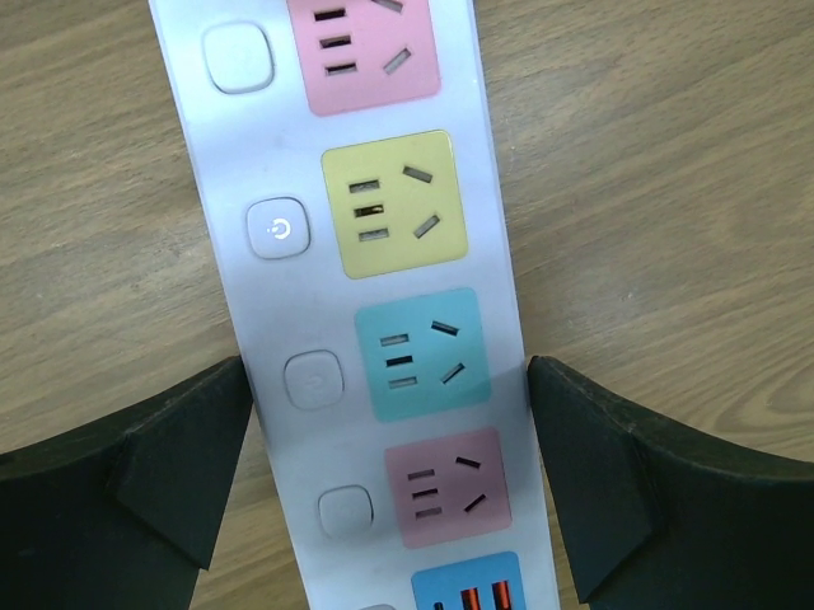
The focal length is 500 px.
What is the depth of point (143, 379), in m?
0.163
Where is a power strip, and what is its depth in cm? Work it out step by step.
Position in the image: (335, 115)
Edge pixels: (234, 322), (513, 281)
Apparent size = sqrt((513 - 234)^2 + (322 - 281)^2) = 282 px
Real size: about 7.5 cm
Depth = focal length * real size / apparent size = 500 * 7.5 / 282 = 13.3 cm
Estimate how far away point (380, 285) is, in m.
0.130
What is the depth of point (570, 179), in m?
0.162
